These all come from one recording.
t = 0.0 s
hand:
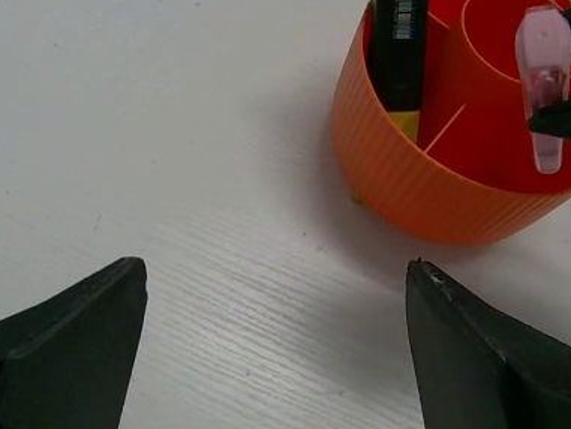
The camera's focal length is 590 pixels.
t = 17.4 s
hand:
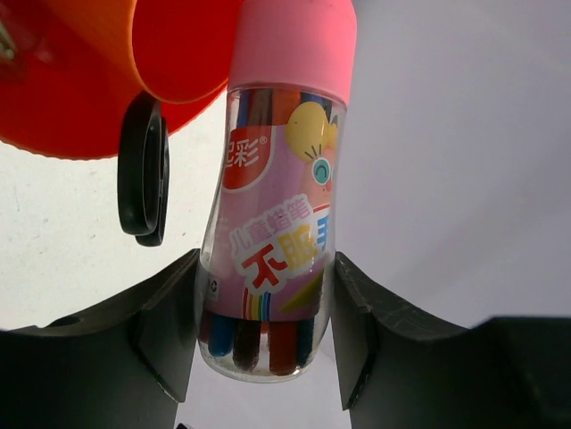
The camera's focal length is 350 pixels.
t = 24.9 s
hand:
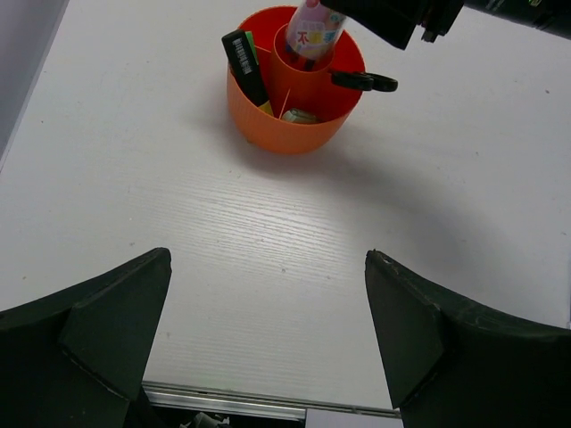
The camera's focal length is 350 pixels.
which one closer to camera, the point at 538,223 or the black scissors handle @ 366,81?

black scissors handle @ 366,81

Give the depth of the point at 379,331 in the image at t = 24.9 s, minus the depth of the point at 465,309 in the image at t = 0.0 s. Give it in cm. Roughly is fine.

2

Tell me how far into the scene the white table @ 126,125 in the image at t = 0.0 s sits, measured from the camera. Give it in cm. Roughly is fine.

36

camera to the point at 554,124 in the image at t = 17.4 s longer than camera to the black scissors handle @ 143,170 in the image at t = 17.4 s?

Yes

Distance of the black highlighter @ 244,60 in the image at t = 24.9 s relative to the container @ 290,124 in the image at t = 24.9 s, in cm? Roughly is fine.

8

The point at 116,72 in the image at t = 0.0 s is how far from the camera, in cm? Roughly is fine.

37

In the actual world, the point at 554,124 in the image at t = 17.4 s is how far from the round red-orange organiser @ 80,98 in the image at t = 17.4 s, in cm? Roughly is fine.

48

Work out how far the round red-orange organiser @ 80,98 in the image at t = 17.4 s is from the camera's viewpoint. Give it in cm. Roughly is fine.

16

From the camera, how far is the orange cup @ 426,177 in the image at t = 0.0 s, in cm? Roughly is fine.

28

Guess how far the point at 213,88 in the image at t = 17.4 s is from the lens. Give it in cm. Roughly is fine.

14

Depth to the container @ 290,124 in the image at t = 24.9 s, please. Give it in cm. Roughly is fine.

34

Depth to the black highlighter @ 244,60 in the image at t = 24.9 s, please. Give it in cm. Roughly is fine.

34

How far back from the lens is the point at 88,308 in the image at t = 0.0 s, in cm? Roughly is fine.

11

